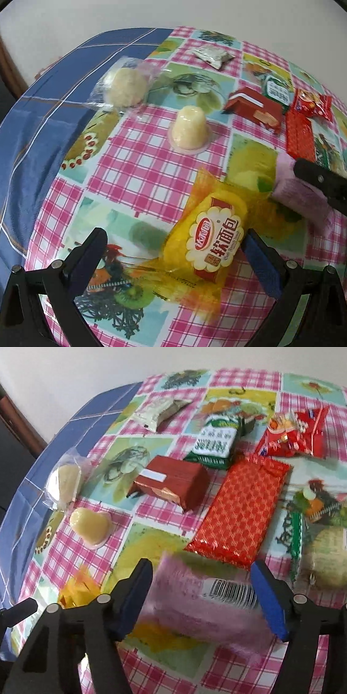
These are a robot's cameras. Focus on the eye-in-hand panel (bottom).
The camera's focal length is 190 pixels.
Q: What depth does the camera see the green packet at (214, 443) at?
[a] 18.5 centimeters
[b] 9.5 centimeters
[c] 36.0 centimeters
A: a
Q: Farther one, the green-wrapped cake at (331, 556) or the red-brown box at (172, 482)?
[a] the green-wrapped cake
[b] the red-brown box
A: b
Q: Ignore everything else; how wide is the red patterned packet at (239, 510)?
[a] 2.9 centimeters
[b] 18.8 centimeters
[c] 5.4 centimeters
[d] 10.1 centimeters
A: c
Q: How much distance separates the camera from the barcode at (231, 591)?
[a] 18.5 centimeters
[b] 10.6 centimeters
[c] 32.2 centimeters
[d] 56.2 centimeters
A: b
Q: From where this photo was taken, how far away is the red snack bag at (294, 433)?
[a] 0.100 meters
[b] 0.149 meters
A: b
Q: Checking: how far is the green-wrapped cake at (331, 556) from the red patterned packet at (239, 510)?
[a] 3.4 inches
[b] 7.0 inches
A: a
